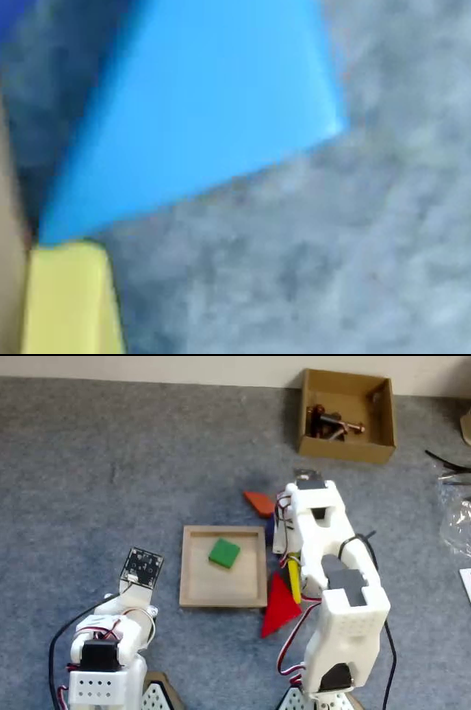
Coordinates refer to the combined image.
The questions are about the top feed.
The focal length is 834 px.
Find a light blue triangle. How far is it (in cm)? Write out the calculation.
Position in the image: (219, 43)
Endpoints: (130, 20), (343, 112)
Size in the image = sqrt((343 - 130)**2 + (112 - 20)**2) = 232 px
Real size ~ 2.3 cm
Depth = focal length * real size / size in the image = 834 * 2.3 / 232 = 8.3 cm
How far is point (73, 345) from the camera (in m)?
0.09
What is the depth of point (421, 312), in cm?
10.7
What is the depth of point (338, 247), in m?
0.10
